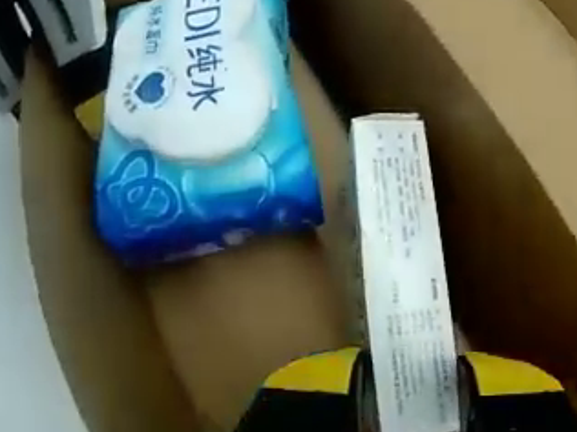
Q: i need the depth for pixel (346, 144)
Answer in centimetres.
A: 20.4 centimetres
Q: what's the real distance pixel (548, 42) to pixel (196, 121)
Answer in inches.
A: 7.1 inches
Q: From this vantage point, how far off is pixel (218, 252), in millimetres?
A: 188 millimetres
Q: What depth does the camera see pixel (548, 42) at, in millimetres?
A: 156 millimetres
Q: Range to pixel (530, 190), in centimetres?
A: 10.5 centimetres
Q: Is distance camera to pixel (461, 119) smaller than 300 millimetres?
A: Yes
